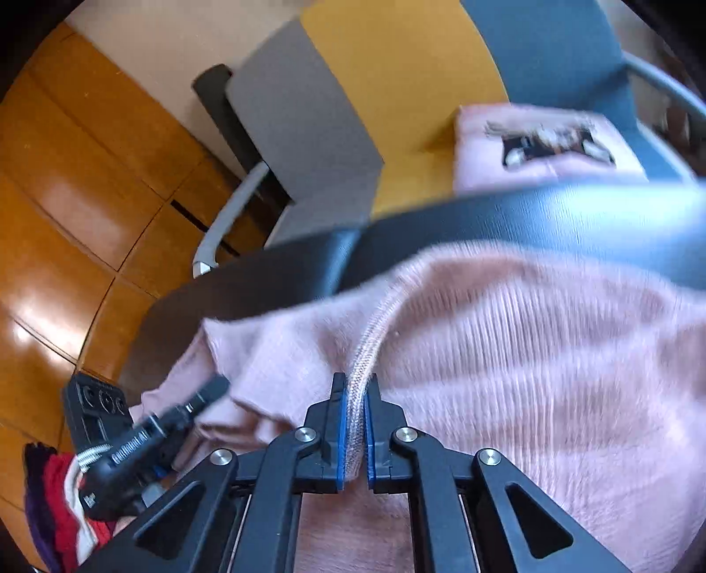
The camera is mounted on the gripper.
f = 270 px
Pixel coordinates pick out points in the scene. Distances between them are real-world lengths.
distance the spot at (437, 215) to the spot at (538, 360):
0.144 metres.
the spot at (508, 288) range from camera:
0.116 metres.
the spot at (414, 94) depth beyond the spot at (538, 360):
0.393 metres.
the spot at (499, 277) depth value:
0.120 metres.
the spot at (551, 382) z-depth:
0.088 metres.
